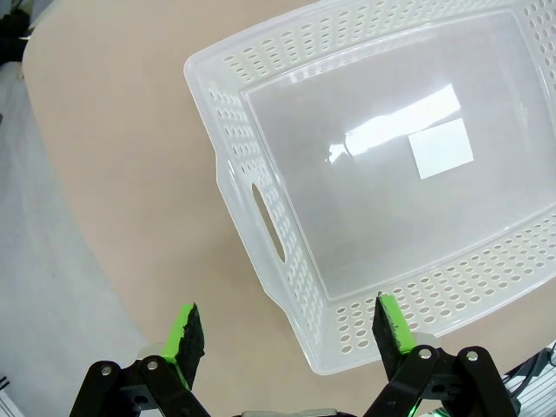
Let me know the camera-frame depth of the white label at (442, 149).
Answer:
21.7 cm, roughly.
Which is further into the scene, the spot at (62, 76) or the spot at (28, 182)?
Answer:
The spot at (28, 182) is further away.
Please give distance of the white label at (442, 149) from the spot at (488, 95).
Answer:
The distance is about 6.5 cm.
